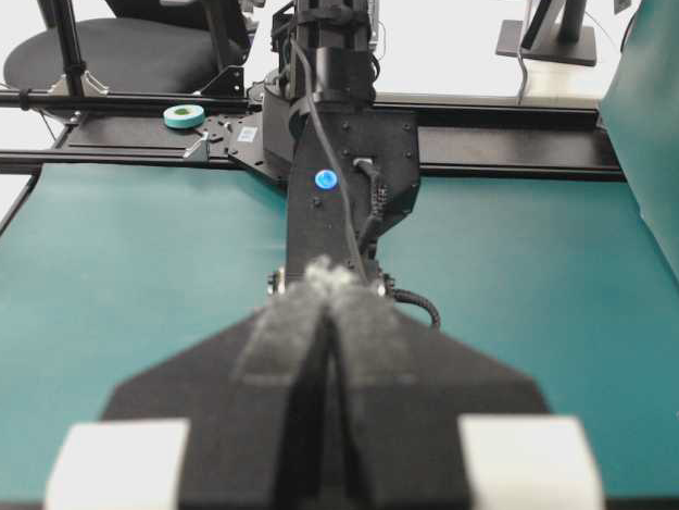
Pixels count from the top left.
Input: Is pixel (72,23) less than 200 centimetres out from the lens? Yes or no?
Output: Yes.
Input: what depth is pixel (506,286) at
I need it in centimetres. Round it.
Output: 62 centimetres.
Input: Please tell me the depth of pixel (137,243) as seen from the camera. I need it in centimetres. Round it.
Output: 64 centimetres.
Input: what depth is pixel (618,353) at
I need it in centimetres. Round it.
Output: 55 centimetres.
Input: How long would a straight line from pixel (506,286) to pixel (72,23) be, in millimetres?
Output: 570 millimetres.
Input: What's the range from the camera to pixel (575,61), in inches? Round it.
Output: 44 inches.
